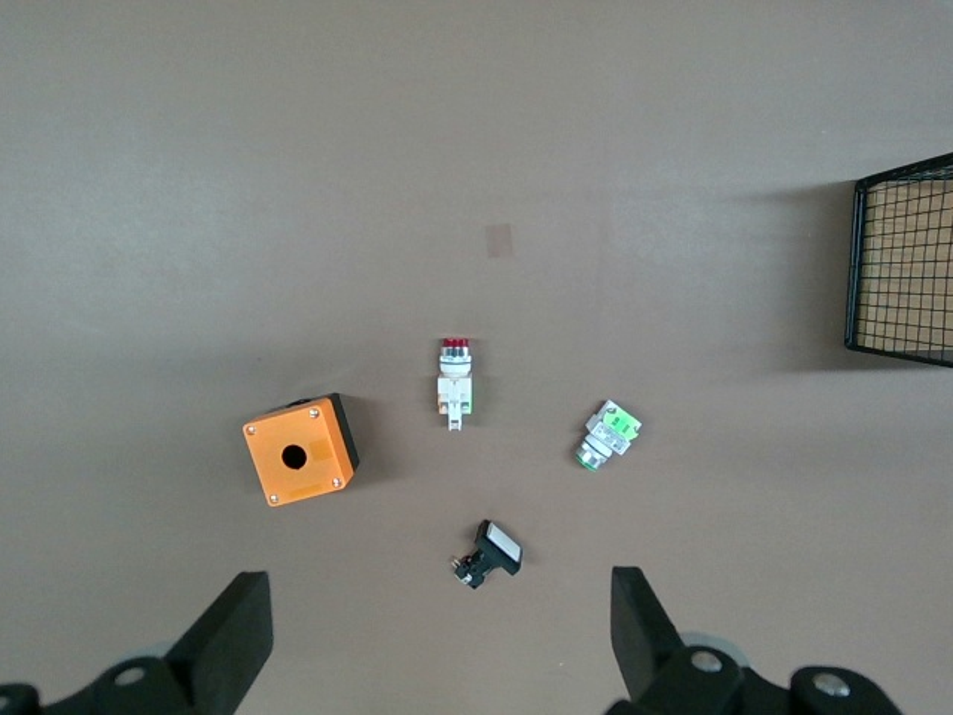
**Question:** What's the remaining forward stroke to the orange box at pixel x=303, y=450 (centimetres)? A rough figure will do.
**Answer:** 34 centimetres

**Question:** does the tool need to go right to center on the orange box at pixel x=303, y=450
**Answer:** No

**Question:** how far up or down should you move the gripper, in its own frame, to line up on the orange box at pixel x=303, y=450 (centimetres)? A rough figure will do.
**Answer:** Down by 5 centimetres

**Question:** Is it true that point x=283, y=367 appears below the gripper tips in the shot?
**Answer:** No

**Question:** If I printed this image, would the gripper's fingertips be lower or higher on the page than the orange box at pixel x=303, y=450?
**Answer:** Lower

